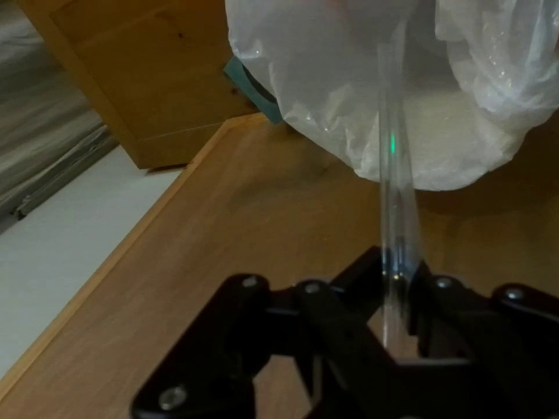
Operator: Depth reading at pixel (23,275) (cm)? No need to be exact.
Robot: Roughly 82 cm
Operator: Is pixel (222,85) nearer to the camera than pixel (24,78), or the other way round?
Robot: Pixel (222,85)
Operator: From this vantage point, how far off is pixel (88,303) (cm)? No need to be exact.
Robot: Roughly 52 cm
Operator: Is pixel (551,278) more distant from the camera than 20 cm? Write 1 for yes and 0 for no.
Robot: 1
Operator: Find the distance between pixel (67,146) and the camera. Answer in cm. No need to be exact.
Robot: Roughly 117 cm
Operator: Please report the distance between the lens and pixel (61,183). Answer in cm. No need to be exact.
Robot: Roughly 115 cm
Operator: Estimate, in the real 3D scene, the distance from pixel (88,303) to pixel (61,183). Answer in cm. No need to be exact.
Robot: Roughly 74 cm
